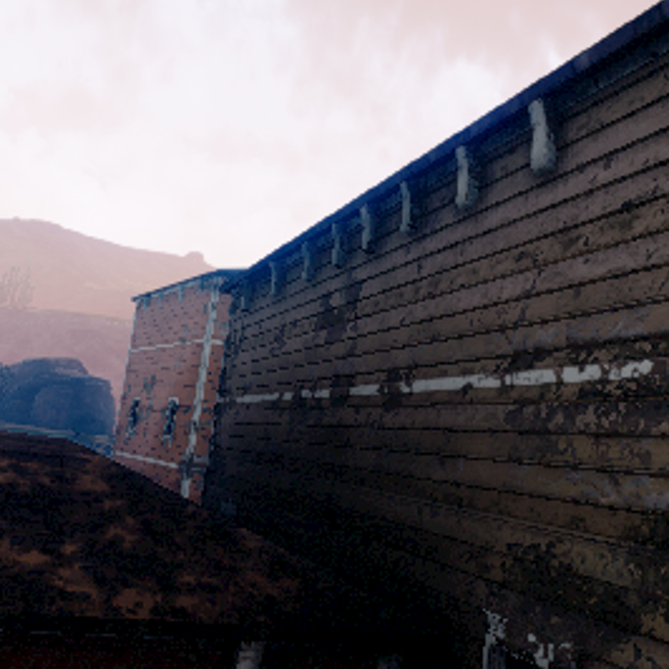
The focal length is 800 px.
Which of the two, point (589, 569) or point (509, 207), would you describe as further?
point (509, 207)

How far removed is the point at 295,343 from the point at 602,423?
6447mm

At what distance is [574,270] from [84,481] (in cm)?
415

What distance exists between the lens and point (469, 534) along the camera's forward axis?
6.07m

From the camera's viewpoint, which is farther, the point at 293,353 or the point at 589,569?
the point at 293,353

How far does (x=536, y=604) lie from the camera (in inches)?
204

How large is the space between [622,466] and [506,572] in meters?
1.33

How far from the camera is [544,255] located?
19.1 ft

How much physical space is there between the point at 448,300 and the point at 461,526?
2.00 metres

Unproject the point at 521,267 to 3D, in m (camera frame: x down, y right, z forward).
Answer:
(-0.49, 1.41, 6.06)

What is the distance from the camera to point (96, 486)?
650 cm

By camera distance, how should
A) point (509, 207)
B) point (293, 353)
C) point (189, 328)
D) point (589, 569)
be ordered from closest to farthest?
point (589, 569)
point (509, 207)
point (293, 353)
point (189, 328)

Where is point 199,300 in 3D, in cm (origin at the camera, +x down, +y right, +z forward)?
(-105, -436, 2627)

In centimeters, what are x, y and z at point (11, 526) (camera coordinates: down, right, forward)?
(135, -224, 556)

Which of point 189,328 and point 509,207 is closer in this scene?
point 509,207

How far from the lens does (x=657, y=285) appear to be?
4701 mm

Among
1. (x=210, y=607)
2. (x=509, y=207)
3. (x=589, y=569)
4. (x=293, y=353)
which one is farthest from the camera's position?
(x=293, y=353)

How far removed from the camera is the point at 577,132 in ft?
18.8

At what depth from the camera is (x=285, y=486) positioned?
1026cm

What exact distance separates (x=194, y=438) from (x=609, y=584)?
21.0 m

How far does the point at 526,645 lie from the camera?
515 centimetres

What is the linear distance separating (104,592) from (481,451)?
2.89 metres

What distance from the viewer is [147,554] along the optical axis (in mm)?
5668
